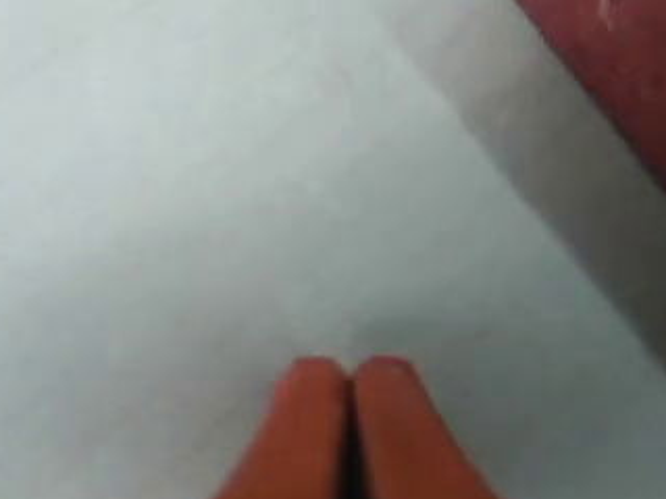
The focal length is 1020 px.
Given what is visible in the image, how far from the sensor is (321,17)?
5.48 inches

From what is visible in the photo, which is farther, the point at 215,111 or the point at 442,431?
the point at 215,111

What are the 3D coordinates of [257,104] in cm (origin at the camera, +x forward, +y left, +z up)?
(13.8, 1.0, 2.0)

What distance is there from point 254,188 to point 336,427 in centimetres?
4.7

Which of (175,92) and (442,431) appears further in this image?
(175,92)

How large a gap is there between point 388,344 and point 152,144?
0.136ft

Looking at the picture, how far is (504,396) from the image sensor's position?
5.61 inches

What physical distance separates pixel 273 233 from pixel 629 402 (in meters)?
0.055

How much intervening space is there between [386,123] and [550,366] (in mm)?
41

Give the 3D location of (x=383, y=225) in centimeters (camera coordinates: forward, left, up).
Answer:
(14.0, -0.7, 0.3)

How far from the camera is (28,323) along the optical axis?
134mm

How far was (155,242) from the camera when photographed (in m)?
0.136

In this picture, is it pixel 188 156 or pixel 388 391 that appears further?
pixel 188 156

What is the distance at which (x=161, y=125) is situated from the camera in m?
0.136

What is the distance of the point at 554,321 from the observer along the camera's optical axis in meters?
0.144

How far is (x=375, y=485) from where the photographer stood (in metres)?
0.089

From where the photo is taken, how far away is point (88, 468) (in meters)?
0.135

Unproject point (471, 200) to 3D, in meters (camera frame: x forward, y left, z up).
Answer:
(0.142, -0.019, 0.007)

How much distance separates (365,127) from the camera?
14.0cm

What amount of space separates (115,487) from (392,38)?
0.230 feet
